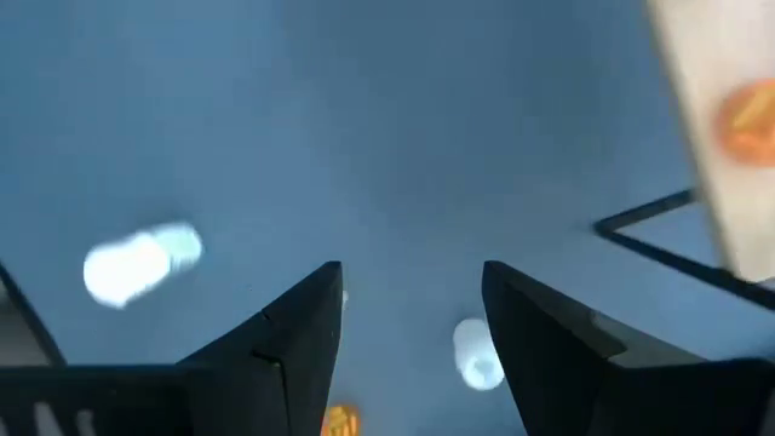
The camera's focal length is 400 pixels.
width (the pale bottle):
1.7 inches.
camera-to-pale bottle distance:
11.0 inches.
